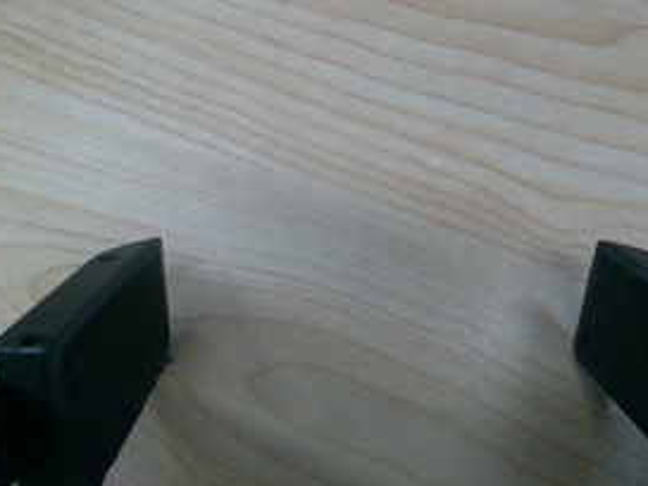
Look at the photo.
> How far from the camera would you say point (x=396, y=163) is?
Point (x=396, y=163) sits about 12.4 cm away.
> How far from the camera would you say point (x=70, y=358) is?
Point (x=70, y=358) sits about 6.2 cm away.
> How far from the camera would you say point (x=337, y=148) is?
Point (x=337, y=148) sits about 12.6 cm away.
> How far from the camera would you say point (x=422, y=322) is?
Point (x=422, y=322) sits about 10.6 cm away.
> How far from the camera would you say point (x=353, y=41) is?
Point (x=353, y=41) sits about 14.3 cm away.
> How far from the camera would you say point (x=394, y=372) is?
Point (x=394, y=372) sits about 10.1 cm away.
